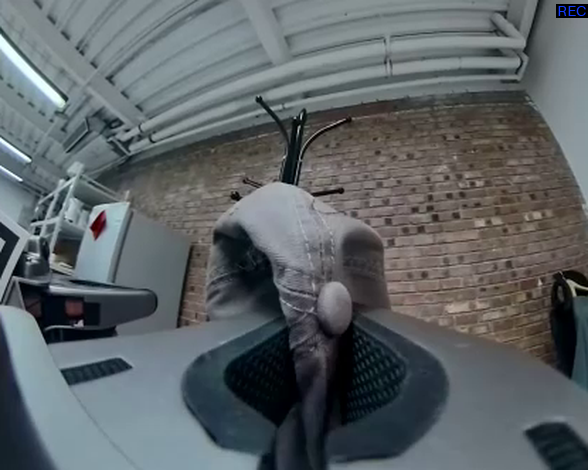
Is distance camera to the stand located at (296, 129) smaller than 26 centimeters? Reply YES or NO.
NO
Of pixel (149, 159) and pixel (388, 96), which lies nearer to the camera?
Pixel (388, 96), it seems.
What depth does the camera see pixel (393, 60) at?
The depth is 100.4 centimeters.
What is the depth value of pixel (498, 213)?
86.2 centimeters or so.
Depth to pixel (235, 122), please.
Pixel (235, 122) sits about 165.7 centimeters away.
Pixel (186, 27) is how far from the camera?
I'd say 108.8 centimeters.
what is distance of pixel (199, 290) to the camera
Depth: 138.3 centimeters.
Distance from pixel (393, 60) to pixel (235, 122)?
I'd say 134.4 centimeters.
